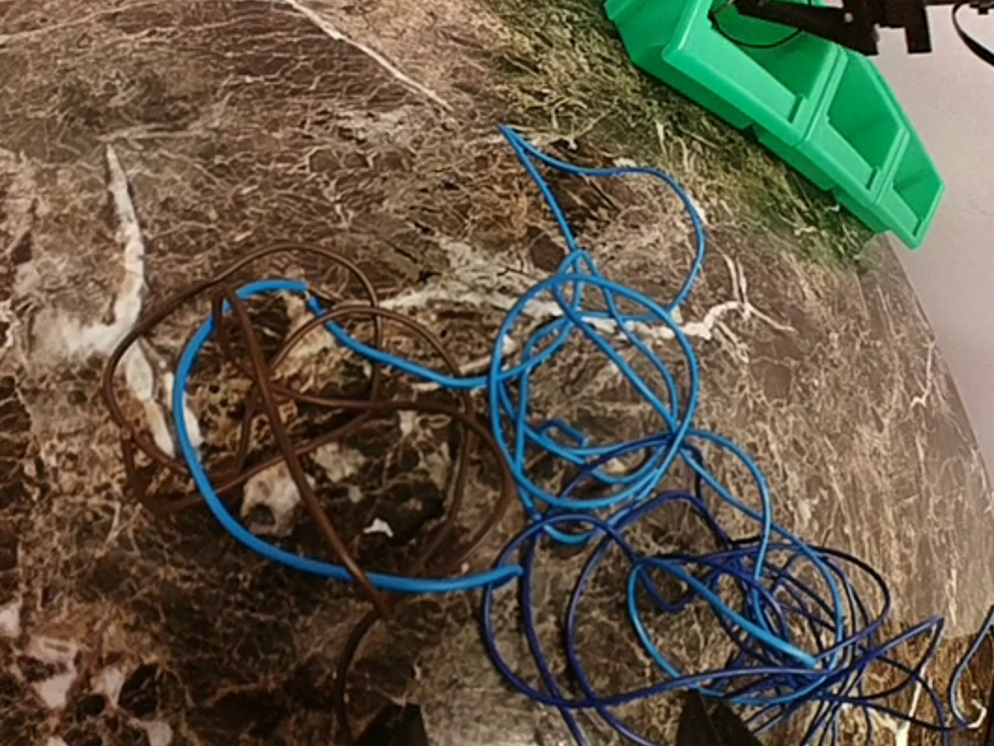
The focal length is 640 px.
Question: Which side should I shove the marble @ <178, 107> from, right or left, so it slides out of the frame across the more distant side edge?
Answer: left

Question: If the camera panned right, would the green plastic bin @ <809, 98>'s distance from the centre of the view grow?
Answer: no

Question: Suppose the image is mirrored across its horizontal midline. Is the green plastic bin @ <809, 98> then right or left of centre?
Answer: right

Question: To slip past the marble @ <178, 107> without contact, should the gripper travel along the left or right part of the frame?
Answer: right

